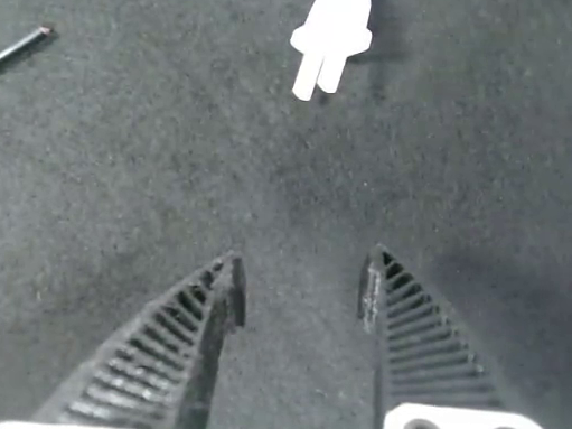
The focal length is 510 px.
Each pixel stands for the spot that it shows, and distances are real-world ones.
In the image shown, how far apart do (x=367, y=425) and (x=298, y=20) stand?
0.394ft

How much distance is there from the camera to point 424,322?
108mm

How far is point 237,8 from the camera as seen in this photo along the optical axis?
0.154 meters

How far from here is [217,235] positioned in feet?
0.510

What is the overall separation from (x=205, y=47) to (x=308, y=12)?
0.033m

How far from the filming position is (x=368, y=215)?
0.485ft

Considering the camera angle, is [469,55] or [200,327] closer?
[200,327]

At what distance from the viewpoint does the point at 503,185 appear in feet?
0.465

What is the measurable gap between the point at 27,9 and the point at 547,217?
0.172 m

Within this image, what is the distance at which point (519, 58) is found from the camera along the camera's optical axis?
141mm

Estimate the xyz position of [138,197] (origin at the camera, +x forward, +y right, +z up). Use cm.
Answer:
(16.0, -4.6, 0.5)

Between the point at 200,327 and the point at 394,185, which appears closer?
the point at 200,327

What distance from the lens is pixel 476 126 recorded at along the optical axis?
0.143m

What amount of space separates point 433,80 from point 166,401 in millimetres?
111

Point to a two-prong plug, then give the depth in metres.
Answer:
[334,22], 0.141 metres

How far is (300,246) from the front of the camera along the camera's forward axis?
151 mm

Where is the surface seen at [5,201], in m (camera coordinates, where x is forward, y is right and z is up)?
(0.167, -0.092, 0.004)

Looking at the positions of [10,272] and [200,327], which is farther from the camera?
[10,272]
